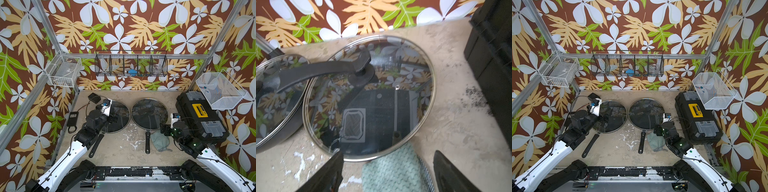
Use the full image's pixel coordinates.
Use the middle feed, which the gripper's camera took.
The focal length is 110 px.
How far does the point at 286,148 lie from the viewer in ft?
1.047

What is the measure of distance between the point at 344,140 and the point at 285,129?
0.165 metres

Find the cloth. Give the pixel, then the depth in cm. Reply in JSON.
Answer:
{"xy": [392, 171], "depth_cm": 20.8}

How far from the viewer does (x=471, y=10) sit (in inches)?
17.11

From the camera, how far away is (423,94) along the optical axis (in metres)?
0.213

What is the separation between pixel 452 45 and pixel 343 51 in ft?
1.200

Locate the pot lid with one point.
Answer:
(375, 108)

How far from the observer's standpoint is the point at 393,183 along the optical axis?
19.7 cm

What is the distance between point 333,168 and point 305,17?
68.2cm

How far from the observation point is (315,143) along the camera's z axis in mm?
210

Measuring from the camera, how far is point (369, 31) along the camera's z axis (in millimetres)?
546

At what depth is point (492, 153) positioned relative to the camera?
0.686ft

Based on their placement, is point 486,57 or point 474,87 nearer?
point 486,57

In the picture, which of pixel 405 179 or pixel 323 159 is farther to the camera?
pixel 323 159

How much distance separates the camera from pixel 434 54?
1.198ft

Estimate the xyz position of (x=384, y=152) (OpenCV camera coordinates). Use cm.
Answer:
(0.0, 8.5, 17.4)

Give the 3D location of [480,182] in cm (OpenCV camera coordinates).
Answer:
(18.0, 14.9, 19.4)

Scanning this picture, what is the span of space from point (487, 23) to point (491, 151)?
0.819ft

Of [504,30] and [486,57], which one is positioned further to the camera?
[486,57]
